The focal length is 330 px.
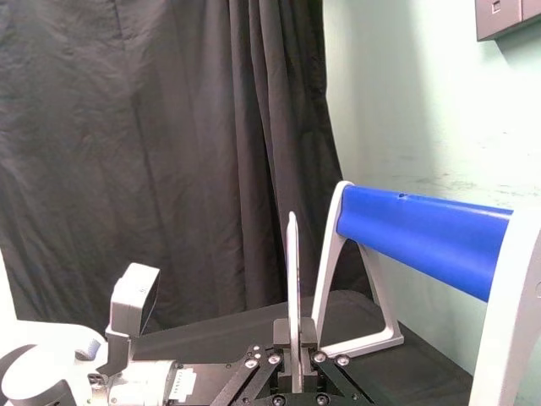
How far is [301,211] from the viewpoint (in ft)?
3.00

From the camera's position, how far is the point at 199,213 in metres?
1.17

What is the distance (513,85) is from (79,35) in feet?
4.17

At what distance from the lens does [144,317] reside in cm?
24.9

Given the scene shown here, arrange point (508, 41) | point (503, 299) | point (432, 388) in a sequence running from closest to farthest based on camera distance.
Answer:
point (503, 299)
point (432, 388)
point (508, 41)

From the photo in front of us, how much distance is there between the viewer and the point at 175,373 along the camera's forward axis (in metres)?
0.33

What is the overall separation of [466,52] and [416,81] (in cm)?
16.1

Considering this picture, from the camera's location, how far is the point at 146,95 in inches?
44.48

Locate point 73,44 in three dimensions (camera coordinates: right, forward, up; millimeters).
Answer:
(-688, 1130, 562)

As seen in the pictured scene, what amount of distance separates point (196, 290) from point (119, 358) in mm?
973

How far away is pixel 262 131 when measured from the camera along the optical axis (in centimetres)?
101.3

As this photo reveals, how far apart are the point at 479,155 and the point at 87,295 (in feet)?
4.50

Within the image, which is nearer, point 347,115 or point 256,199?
point 256,199

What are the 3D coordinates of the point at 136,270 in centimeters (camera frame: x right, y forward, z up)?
(-10.7, 25.7, -4.8)

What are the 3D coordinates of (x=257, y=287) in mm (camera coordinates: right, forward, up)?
(-53, 1063, -251)

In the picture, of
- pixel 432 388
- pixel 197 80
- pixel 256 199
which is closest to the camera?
pixel 432 388

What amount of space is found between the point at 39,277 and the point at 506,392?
1.51 m

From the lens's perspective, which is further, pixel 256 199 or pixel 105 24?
pixel 105 24

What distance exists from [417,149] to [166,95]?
81.3 centimetres

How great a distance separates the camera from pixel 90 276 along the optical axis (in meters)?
1.26

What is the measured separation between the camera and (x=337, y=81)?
1242mm

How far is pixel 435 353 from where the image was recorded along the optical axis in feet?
1.65

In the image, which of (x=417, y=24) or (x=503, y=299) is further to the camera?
(x=417, y=24)
